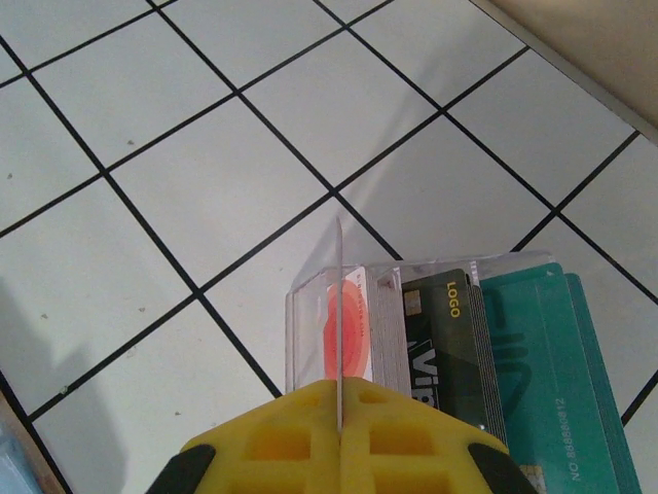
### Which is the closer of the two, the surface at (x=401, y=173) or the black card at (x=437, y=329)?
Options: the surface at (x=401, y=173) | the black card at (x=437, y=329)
the black card at (x=437, y=329)

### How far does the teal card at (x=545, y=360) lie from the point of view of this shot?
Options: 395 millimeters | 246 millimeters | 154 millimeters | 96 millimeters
154 millimeters

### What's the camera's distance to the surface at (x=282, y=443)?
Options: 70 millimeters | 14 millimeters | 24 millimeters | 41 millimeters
70 millimeters

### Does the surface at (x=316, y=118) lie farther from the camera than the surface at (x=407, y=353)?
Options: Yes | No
Yes

